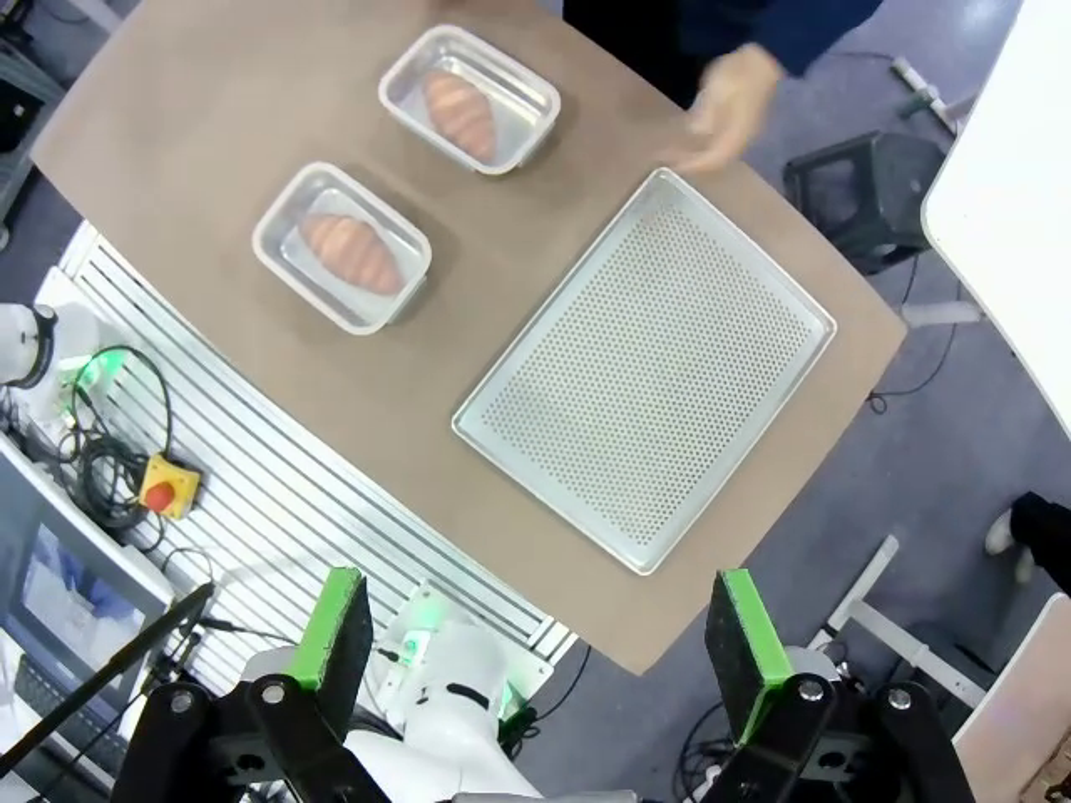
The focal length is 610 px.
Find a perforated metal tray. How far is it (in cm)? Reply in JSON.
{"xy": [648, 375], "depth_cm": 71.0}
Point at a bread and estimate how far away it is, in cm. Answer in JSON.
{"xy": [347, 246], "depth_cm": 64.1}
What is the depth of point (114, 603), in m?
0.787
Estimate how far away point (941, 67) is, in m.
1.565
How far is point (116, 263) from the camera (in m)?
0.791
